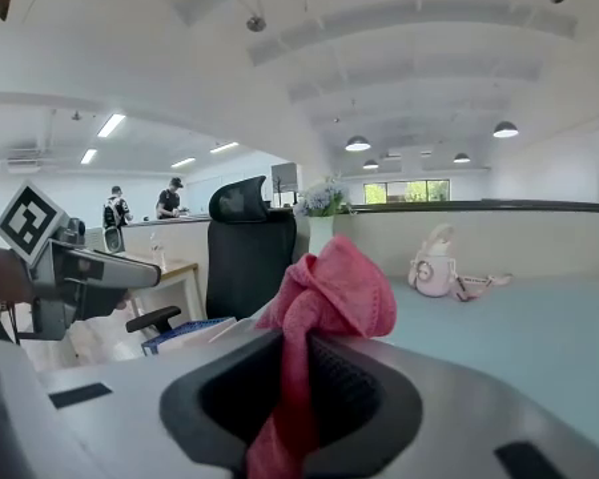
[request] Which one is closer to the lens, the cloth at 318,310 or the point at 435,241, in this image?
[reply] The cloth at 318,310
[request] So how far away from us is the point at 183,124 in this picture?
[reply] 2.11 metres
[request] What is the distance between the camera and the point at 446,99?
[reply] 3.04 metres
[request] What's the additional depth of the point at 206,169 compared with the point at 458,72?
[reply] 2.70 metres
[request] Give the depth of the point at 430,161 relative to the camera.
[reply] 4.80 metres
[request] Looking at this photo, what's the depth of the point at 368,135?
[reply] 4.89 metres
